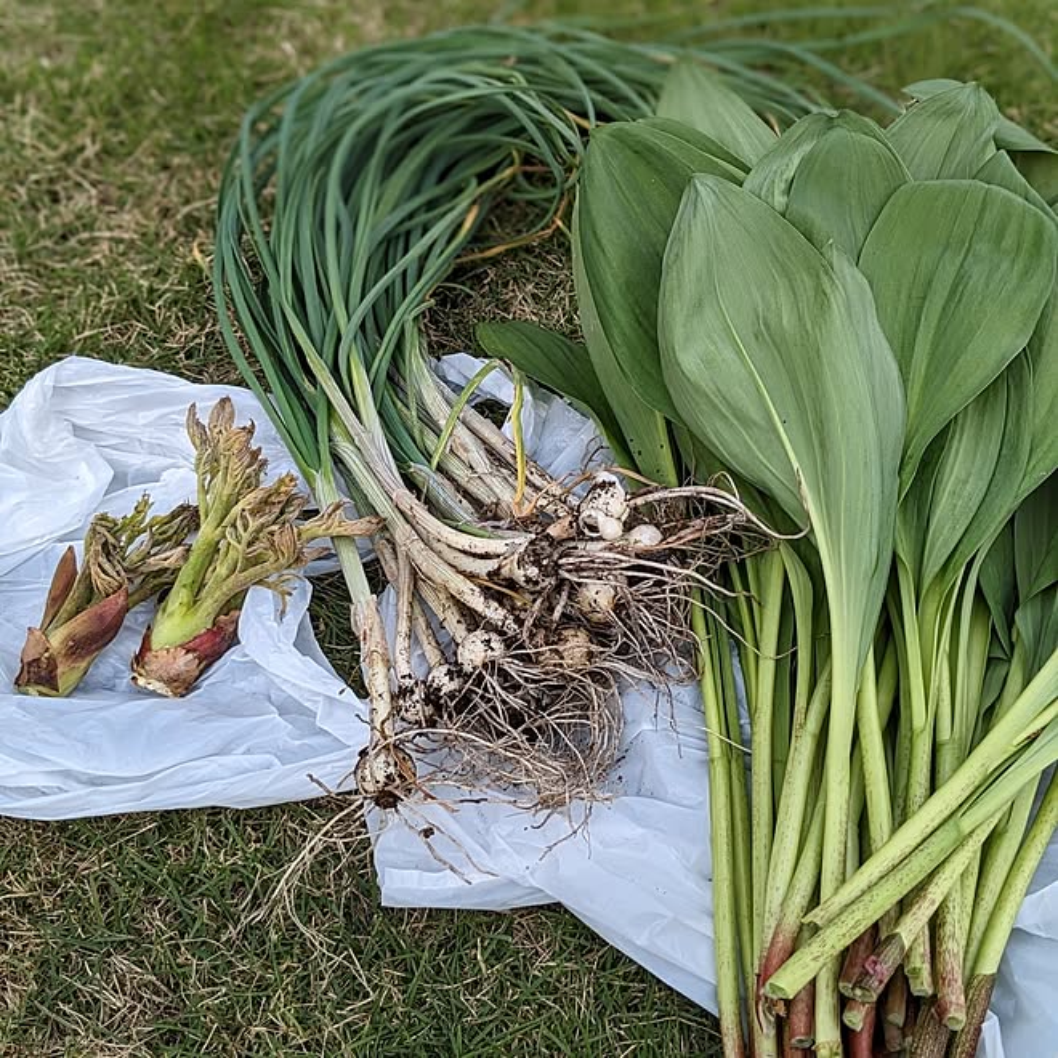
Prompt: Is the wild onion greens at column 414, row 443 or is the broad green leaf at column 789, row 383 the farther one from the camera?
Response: The wild onion greens.

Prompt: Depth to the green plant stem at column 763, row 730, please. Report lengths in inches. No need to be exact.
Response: About 30 inches.

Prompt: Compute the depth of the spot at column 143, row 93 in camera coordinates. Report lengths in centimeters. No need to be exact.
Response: About 108 centimeters.

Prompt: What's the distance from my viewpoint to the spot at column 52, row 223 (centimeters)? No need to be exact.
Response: About 101 centimeters.

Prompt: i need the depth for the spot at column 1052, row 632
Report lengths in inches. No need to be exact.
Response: About 30 inches.

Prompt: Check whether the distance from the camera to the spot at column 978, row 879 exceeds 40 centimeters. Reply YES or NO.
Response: YES.

